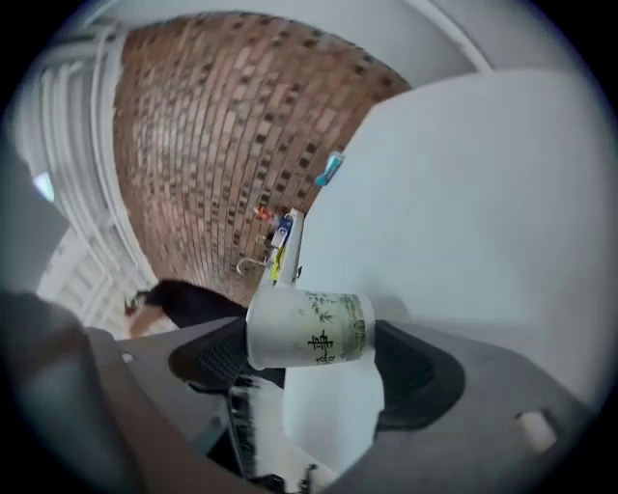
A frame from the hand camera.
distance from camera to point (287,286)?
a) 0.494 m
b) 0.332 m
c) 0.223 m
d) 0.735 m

a

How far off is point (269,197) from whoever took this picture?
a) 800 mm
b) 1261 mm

a

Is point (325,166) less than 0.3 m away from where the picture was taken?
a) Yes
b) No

b

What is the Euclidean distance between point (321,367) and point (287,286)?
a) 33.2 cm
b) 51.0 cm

a

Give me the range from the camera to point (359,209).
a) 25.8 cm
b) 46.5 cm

a

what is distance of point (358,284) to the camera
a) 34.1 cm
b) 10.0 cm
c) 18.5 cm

c

